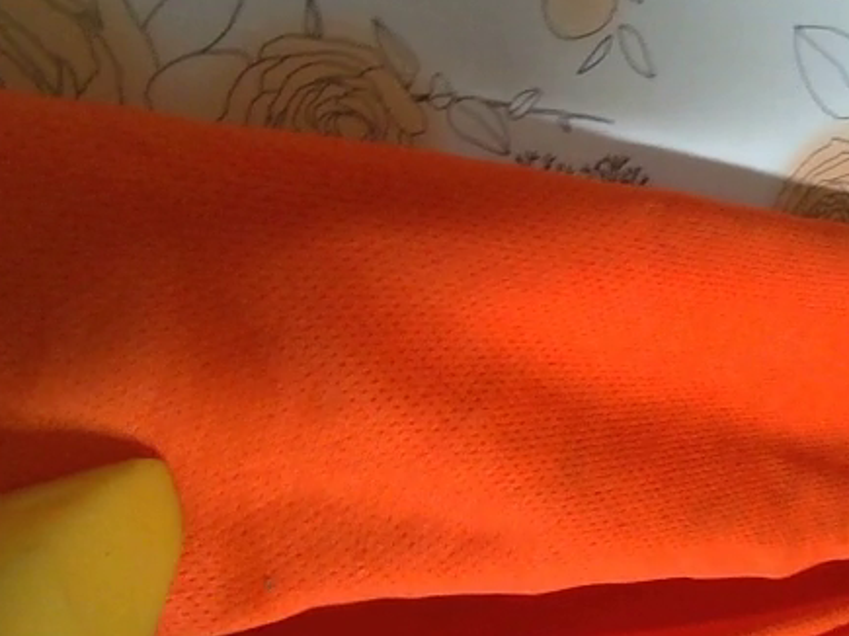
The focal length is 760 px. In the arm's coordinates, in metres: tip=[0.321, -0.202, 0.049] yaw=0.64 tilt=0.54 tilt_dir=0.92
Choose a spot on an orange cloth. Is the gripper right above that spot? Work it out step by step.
Orange cloth: at (440, 381)
Spot straight below the gripper: (489, 419)
Gap right in the image ≈ -0.007 m
Gap up in the image ≈ 0.008 m
Image right, in the arm's axes = (cos(yaw), sin(yaw)) = (cos(0.64), sin(0.64)) = (0.802, 0.597)
Image up, in the arm's axes = (-sin(yaw), cos(yaw)) = (-0.597, 0.802)
Move = gap right × image right + gap up × image up = -0.007 × (0.802, 0.597) + 0.008 × (-0.597, 0.802) = (-0.010, 0.002) m
Target = tip + move = (0.321, -0.202) + (-0.010, 0.002) = (0.311, -0.200) m
Length of the move = √((-0.010)² + 0.002²) = 0.010 m
Lined up (within 0.02 m)? 0.010 < 0.02, so yes
